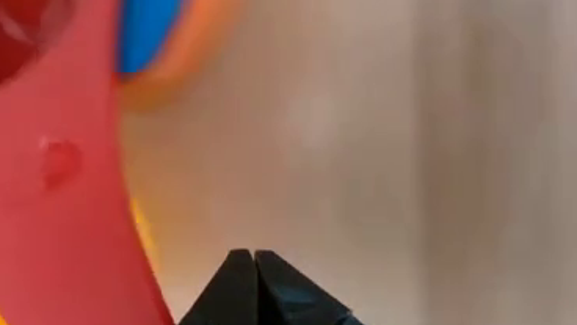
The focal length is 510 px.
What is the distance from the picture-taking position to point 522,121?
0.12 m

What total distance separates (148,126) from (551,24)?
0.311 ft

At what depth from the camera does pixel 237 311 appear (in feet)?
0.24

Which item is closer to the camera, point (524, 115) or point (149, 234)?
point (524, 115)

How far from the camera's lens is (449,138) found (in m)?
0.12

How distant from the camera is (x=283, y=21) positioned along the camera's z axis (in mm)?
124

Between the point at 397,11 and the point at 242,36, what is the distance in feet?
0.12

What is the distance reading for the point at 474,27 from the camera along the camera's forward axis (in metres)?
0.12

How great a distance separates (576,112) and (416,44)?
0.04m

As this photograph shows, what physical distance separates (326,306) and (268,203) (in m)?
0.06

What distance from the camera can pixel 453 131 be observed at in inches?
4.74

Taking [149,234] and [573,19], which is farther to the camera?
[149,234]

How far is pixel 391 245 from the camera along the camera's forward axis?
12.6cm

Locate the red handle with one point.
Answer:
(63, 233)

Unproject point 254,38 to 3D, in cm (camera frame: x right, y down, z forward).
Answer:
(-0.9, -3.0, 12.6)

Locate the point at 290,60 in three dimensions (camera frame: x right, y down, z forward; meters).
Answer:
(0.000, -0.024, 0.125)

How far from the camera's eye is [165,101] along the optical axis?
13.3cm
